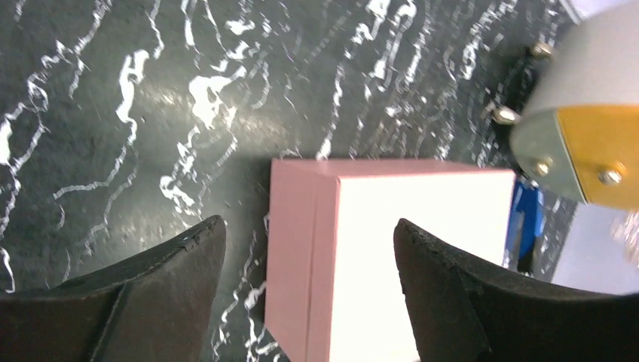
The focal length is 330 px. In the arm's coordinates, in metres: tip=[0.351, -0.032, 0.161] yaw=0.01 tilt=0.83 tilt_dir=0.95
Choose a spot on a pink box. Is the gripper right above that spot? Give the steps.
Pink box: at (338, 320)
Going straight down, the gripper lands at: (211, 168)
Offset right in the image ≈ 0.053 m
Offset up in the image ≈ -0.099 m
Image right, in the arm's axes = (cos(yaw), sin(yaw)) = (cos(0.01), sin(0.01)) = (1.000, 0.010)
Image up, in the arm's axes = (-sin(yaw), cos(yaw)) = (-0.010, 1.000)
Move = offset right · image right + offset up · image up = 0.053 · (1.000, 0.010) + (-0.099) · (-0.010, 1.000) = (0.054, -0.098) m
Target = tip + move = (0.351, -0.032) + (0.054, -0.098) = (0.405, -0.130) m
Length of the move = √(0.054² + (-0.098)²) = 0.112 m
Lined up (within 0.02 m)? 0.112 ≥ 0.02, so no
